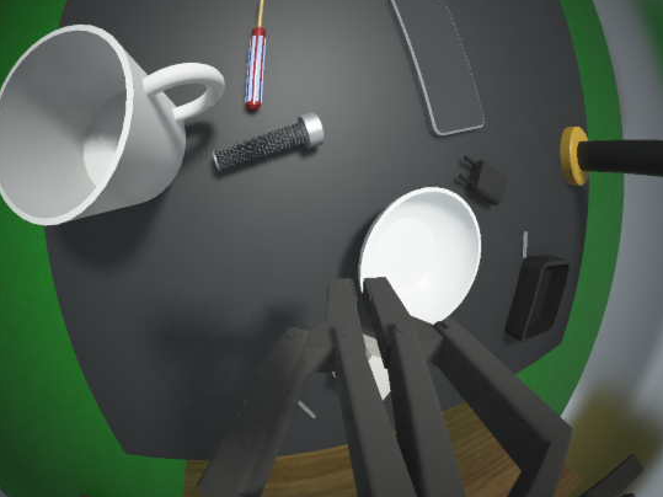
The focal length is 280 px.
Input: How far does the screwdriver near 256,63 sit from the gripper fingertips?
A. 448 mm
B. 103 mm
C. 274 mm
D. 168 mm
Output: D.
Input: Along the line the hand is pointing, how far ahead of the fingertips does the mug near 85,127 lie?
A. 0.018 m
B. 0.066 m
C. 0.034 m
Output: B.
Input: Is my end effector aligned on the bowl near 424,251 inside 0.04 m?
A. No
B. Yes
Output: A.
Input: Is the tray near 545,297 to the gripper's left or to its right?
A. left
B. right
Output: B.
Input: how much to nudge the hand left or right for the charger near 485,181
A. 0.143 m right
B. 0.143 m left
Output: A.
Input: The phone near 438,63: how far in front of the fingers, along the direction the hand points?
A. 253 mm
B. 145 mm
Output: B.
